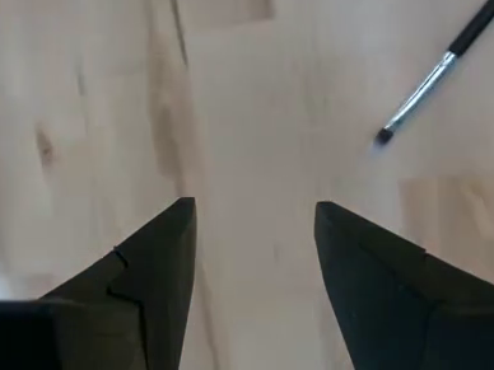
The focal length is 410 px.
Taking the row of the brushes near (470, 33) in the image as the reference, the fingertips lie below it.
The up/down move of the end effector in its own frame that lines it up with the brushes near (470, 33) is 1.6in up.
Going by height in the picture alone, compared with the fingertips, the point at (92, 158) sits higher.
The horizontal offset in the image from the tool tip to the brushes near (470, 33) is 3.6in to the right.
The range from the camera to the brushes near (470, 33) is 6.6in.
